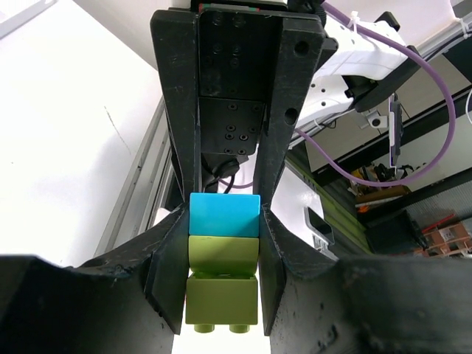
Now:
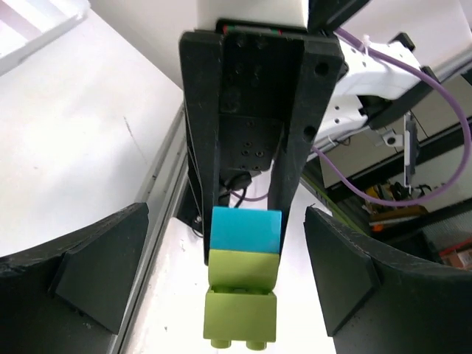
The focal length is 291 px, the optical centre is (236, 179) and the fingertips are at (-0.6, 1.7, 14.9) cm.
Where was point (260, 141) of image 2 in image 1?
[243, 124]
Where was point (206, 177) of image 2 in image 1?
[186, 163]
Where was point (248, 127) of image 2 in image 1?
[230, 111]
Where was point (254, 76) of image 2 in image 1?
[232, 56]
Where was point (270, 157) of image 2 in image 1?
[254, 140]
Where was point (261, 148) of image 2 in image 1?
[245, 132]
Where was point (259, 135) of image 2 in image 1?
[242, 118]
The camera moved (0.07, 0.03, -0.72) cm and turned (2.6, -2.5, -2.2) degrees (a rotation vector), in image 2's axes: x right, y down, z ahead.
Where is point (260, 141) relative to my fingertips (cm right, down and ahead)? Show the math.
Match in image 1: (243, 124)
Lens distortion: small
With the camera's turn undone = (243, 124) rotated by (-2.6, 2.5, 2.2) degrees = (257, 138)
Parallax in x = 257 - 260 = -3 px, too small to triangulate
Estimated depth: about 19.7 cm
Right of the camera = (x - centre x) * depth / focal length = (260 - 236) * 19.7 / 291 = 1.6 cm
Down from the camera = (y - centre y) * depth / focal length = (141 - 179) * 19.7 / 291 = -2.6 cm
From the fingertips = (right, down, depth) - fingertips = (1.6, -2.6, 19.7) - (-0.6, 1.7, 14.9) = (2.2, -4.3, 4.8) cm
Would the fingertips close on that exact spot? no
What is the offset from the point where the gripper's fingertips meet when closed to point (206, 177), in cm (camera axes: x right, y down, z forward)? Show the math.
Match in image 1: (186, 163)
Lens distortion: small
With the camera's turn undone = (186, 163) rotated by (-2.6, 2.5, 2.2) degrees = (199, 175)
Parallax in x = 199 - 206 = -7 px, too small to triangulate
Estimated depth: about 16.1 cm
Right of the camera = (x - centre x) * depth / focal length = (206 - 236) * 16.1 / 291 = -1.7 cm
Down from the camera = (y - centre y) * depth / focal length = (177 - 179) * 16.1 / 291 = -0.1 cm
From the fingertips = (right, down, depth) - fingertips = (-1.7, -0.1, 16.1) - (-0.6, 1.7, 14.9) = (-1.1, -1.8, 1.2) cm
Would the fingertips close on that exact spot? no
